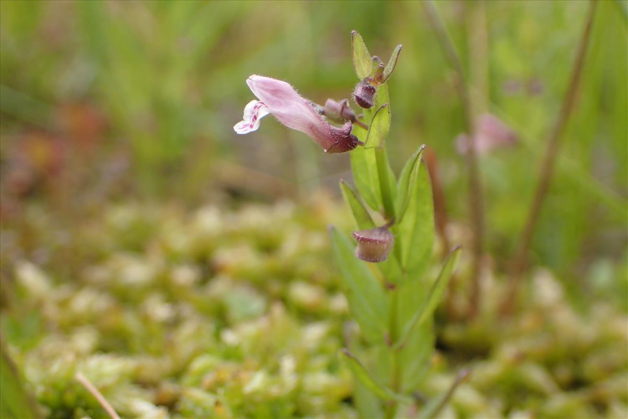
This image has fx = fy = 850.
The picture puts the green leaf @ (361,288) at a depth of 11.6 cm.
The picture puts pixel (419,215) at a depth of 11.2 cm.
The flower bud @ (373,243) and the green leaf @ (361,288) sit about 1.6 cm from each other.
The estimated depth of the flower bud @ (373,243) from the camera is 10.2 cm.
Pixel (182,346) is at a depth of 14.5 cm.
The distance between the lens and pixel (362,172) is 10.8 cm.
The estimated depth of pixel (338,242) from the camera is 11.7 cm.
